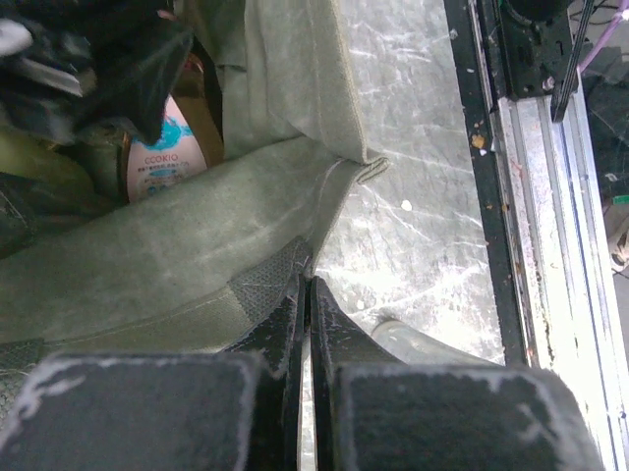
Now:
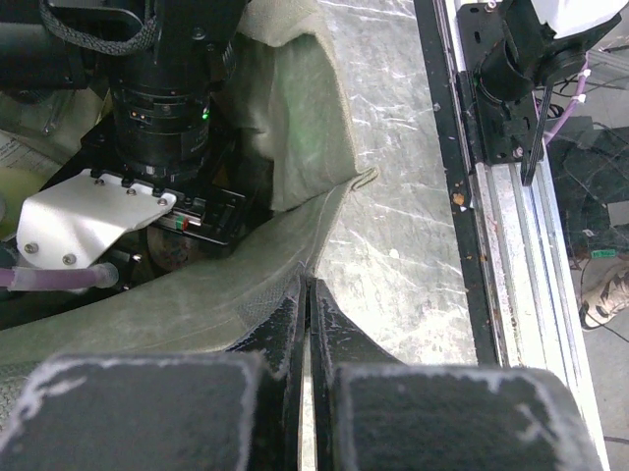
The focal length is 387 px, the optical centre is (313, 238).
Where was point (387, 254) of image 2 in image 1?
[399, 206]
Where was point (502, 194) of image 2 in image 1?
[528, 134]
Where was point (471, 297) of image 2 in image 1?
[491, 251]
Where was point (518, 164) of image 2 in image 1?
[548, 97]
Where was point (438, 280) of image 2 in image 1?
[456, 233]
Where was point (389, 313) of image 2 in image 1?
[402, 271]
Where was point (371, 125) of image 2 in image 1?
[377, 57]
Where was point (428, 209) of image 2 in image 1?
[445, 154]
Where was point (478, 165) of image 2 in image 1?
[501, 101]
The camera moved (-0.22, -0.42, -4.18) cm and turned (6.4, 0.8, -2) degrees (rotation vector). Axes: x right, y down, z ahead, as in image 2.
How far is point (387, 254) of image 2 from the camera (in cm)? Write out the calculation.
In image 1: (399, 206)
Lens distortion: small
Corrected for the turn = (399, 206) rotated by (-6.4, -0.8, 2) degrees = (393, 252)
Parallax in x = 393 - 387 = 6 px, too small to triangulate
Depth ≈ 42.0 cm
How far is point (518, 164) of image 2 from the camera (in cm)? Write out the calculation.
In image 1: (548, 97)
Lens distortion: small
Corrected for the turn = (548, 97) rotated by (-6.4, -0.8, 2) degrees = (537, 153)
Parallax in x = 537 - 518 = 19 px
Pixels from centre = 537 - 313 = 224 px
Depth = (focal length * move right - pixels from centre * move ahead) / parallax = (387 * (-0.22) - 224 * (-4.18)) / 19 = (-85.14 - (-936.32)) / 19 = 851.18 / 19 = 44.8 cm
